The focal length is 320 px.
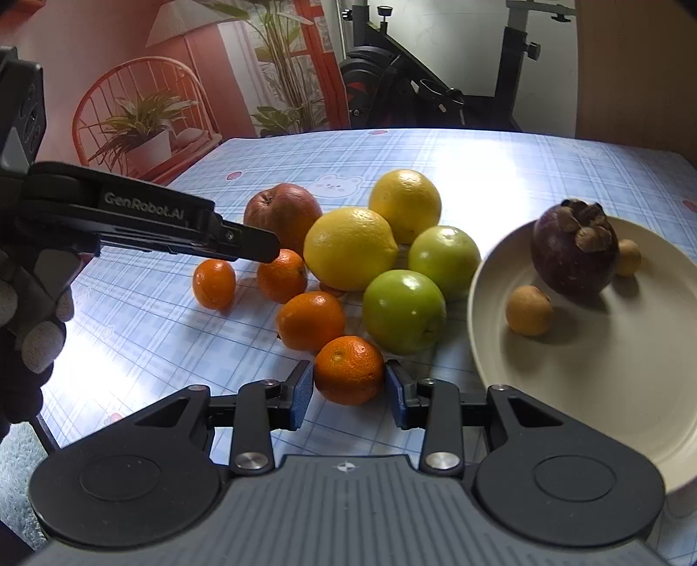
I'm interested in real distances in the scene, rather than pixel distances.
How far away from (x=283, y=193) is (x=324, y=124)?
101.4 centimetres

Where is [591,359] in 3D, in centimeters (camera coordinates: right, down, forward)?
(14.4, 4.2, 14.7)

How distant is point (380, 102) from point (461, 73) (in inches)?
15.00

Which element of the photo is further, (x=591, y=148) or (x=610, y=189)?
(x=591, y=148)

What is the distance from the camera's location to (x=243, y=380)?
0.662 feet

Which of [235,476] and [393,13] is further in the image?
[393,13]

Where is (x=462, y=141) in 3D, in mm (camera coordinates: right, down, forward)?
(155, -191, 380)

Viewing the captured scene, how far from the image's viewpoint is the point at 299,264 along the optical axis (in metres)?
0.224

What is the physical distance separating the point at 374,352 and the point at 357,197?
217mm

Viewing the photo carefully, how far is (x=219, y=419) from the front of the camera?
84 mm

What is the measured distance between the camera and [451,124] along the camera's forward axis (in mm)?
929

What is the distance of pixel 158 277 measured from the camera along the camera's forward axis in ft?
1.036

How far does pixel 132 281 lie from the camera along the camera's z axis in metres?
0.327

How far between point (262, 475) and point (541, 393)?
153mm

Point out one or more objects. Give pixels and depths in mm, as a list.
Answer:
- purple mangosteen (574, 248): 142 mm
- beige plate (610, 370): 137 mm

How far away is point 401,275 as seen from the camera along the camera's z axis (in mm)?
169

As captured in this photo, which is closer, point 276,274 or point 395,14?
point 276,274

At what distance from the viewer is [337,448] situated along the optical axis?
156mm
